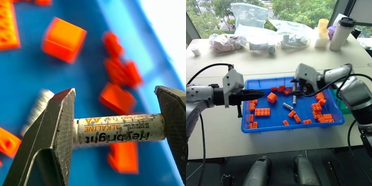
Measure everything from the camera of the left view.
Prompt: how long is the battery near (118, 129) actually, not in the image
Response: 4.8 cm

Prompt: how wide the battery near (118, 129) is?
Response: 1.4 cm

Prompt: What's the distance from my viewpoint to the battery near (118, 129)?
Response: 9.1 cm

